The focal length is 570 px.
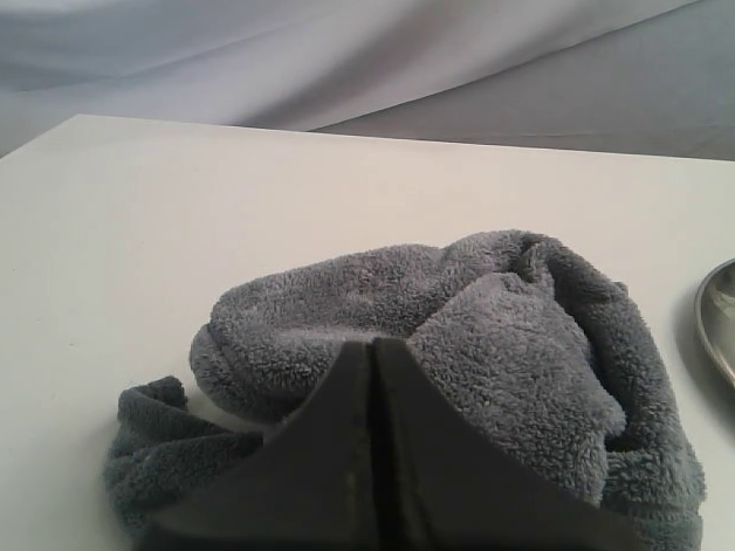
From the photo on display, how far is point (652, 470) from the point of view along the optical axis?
22.7 centimetres

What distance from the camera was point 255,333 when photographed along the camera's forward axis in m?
0.28

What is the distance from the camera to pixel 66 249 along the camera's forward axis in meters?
0.49

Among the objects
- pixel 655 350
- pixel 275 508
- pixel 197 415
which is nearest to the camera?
pixel 275 508

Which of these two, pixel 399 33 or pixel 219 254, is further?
pixel 399 33

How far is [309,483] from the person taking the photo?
65 mm

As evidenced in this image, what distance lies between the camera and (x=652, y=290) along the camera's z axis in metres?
0.44

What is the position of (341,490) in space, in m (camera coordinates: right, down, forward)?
(-0.003, 0.023, 0.063)

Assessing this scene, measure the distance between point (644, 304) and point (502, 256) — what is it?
0.18 metres

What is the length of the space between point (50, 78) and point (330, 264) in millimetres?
1100

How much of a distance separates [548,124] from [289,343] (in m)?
0.95

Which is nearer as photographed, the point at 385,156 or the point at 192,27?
the point at 385,156

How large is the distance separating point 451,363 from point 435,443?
163 mm

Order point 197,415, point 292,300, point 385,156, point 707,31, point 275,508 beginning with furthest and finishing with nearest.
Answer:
1. point 707,31
2. point 385,156
3. point 197,415
4. point 292,300
5. point 275,508

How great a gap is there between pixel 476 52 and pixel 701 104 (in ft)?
1.34

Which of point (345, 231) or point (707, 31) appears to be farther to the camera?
point (707, 31)

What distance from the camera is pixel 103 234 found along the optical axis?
20.12 inches

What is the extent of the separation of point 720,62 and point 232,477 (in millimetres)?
1160

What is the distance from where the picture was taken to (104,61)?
3.655ft

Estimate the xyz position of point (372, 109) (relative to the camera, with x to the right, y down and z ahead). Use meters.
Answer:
(0.010, -0.323, 1.107)

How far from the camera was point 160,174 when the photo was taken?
0.61 metres

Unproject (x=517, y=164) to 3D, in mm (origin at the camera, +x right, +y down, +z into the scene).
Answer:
(164, -122, 627)

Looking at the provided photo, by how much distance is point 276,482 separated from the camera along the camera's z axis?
6.5 cm
